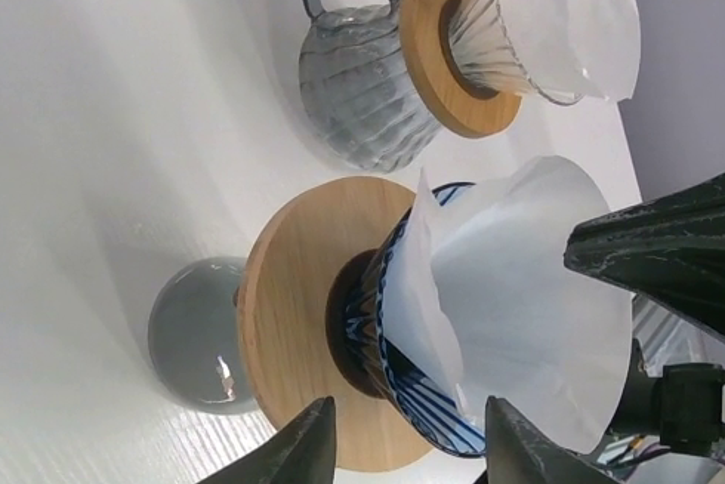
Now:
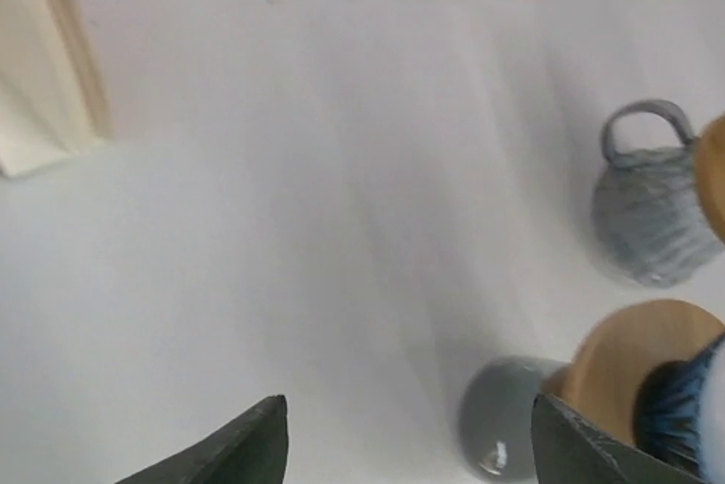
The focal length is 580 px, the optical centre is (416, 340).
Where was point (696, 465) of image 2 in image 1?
[382, 373]
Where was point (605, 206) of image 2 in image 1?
[313, 75]
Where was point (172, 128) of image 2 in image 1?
out of view
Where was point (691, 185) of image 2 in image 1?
[400, 48]
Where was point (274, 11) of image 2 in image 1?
out of view
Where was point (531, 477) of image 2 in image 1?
[252, 395]
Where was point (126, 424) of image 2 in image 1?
out of view
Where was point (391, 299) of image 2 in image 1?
[26, 193]
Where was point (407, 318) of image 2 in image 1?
[56, 218]
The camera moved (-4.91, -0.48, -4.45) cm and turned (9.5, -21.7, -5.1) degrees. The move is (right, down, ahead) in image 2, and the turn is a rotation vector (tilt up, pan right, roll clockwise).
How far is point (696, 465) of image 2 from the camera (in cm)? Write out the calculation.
In image 1: (382, 373)
Lens distortion: small
With the camera's turn undone = (382, 373) rotated by (-9.5, 21.7, 5.1) degrees = (603, 484)
Parallax in x = 603 − 696 = -93 px
Pixels from centre = 603 − 416 = 187 px
Depth = (focal length × move right − pixels from centre × move ahead) ÷ parallax = (580 × (-4.91) − 187 × (-4.45)) ÷ (-93) = (-2847.8 − (-832.15)) ÷ (-93) = -2015.65 ÷ (-93) = 21.7 cm
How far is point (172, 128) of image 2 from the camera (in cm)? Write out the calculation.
In image 1: out of view, so can't triangulate
Depth ≈ 32.9 cm
